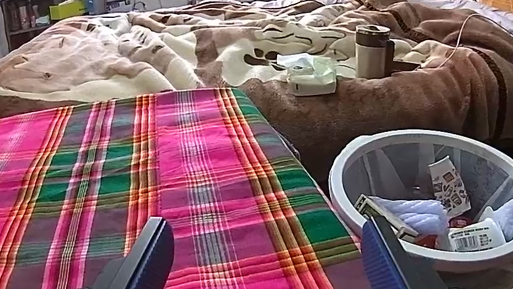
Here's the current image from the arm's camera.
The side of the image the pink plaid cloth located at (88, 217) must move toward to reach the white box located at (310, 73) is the right.
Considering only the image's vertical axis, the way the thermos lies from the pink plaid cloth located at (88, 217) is up.
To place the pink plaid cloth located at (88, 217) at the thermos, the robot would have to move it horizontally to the right in the image.
